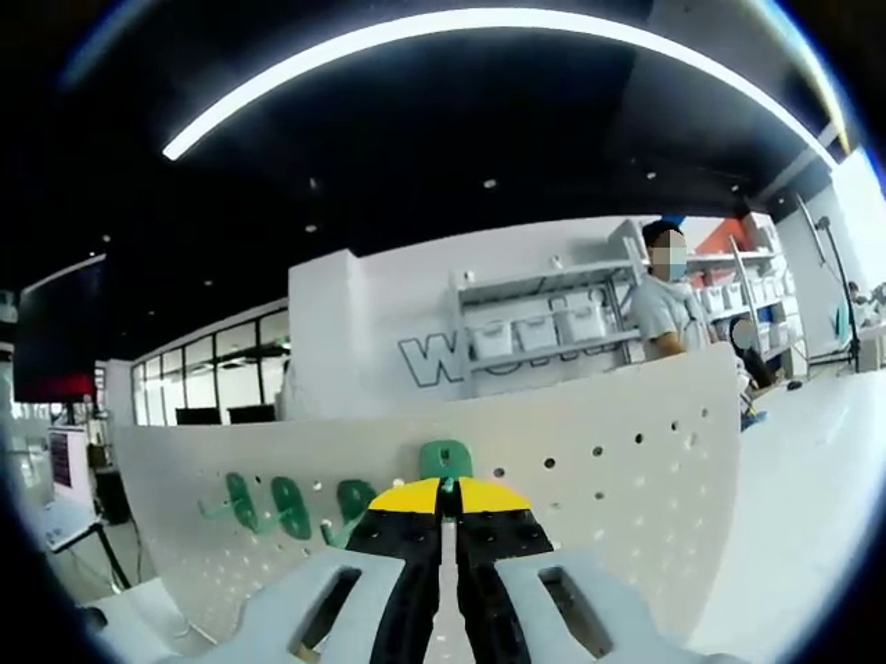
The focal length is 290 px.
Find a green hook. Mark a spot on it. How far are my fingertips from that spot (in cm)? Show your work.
Where the fingertips would meet: pixel (472, 462), depth ≈ 12.8 cm
Green hook: pixel (446, 458), depth ≈ 13.4 cm
Forward = object depth - fingertip depth = 13.4 - 12.8 = 0.6 cm
Right of the fingertips ≈ -1.2 cm
Down from the fingertips ≈ 0.1 cm
Distance = √(forward² + right² + down²) = √(0.6² + (-1.2)² + 0.1²) = 1.3 cm
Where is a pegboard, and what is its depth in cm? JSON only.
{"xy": [623, 483], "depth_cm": 12.5}
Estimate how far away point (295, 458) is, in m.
0.149
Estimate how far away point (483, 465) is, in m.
0.136
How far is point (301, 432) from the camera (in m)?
0.150
